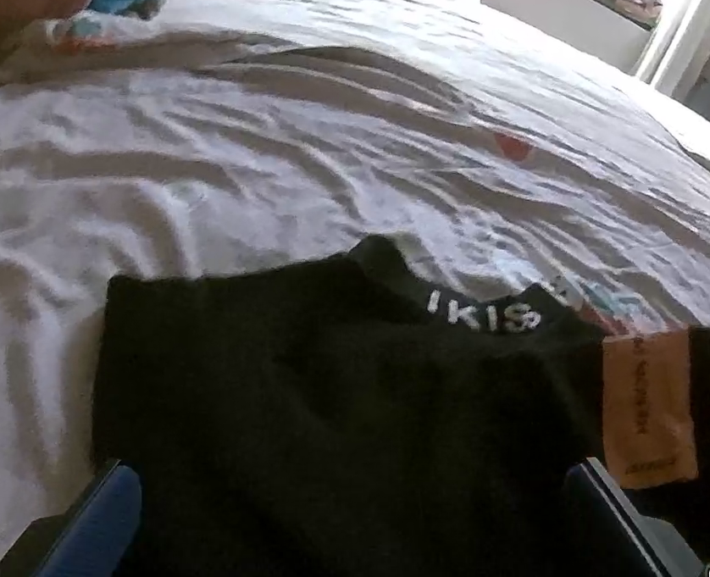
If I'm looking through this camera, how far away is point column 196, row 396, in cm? It's roughly 21.6 centimeters from the lens.
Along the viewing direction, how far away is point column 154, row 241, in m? Maybe 0.289 meters.
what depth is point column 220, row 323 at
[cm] 25.3 centimeters or so.
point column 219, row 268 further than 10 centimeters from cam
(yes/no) yes
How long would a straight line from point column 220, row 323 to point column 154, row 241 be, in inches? Somewhere around 3.0 inches.
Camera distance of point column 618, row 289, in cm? Approximately 41.9 centimeters.
